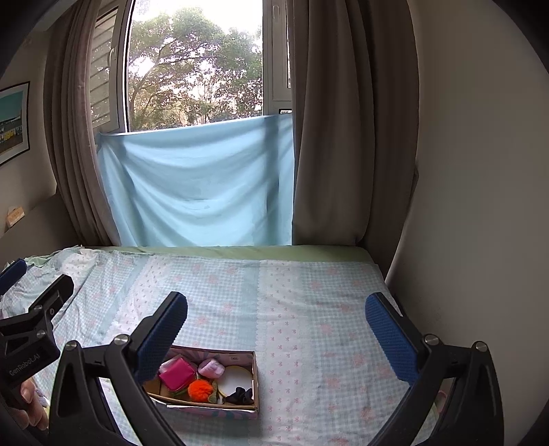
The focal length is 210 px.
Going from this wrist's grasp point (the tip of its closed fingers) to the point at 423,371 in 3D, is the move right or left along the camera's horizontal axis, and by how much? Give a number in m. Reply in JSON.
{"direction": "right", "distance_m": 0.052}

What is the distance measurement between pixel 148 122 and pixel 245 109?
58.9cm

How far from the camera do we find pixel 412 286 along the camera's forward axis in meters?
0.821

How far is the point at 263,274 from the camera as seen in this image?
2.914ft

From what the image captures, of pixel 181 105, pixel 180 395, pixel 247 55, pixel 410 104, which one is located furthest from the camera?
pixel 181 105

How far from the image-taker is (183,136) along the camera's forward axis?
97.5cm

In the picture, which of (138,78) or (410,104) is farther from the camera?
(138,78)

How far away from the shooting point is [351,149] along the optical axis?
29.89 inches

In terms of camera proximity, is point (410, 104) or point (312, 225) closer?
point (410, 104)

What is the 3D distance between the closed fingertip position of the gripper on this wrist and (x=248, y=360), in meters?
0.516

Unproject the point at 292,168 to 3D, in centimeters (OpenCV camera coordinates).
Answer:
(9.2, -35.4, 108.0)

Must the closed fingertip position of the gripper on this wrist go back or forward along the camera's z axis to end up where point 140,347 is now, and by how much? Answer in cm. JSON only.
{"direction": "back", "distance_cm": 6.6}

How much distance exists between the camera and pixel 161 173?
41.98 inches

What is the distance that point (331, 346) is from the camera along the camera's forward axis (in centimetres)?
59.6

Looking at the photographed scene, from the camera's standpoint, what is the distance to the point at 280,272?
89.4 cm

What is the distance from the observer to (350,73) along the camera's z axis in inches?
23.12

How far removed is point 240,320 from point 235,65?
119.0cm

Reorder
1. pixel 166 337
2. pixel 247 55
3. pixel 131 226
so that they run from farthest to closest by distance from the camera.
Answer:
pixel 131 226, pixel 247 55, pixel 166 337

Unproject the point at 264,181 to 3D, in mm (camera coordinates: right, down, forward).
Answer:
(-57, -290, 1115)

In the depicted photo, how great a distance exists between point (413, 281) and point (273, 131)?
1.003 metres

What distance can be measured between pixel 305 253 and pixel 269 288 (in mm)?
283

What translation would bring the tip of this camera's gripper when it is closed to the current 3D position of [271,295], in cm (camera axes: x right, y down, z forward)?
(-1.6, 19.7, 66.3)

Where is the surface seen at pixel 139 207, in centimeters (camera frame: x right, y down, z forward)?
(-89.7, -18.5, 117.8)

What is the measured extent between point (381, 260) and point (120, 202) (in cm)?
169.2

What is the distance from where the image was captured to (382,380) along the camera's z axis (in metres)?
0.462

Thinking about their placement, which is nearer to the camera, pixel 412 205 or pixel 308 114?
pixel 308 114

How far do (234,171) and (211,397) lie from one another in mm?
1020
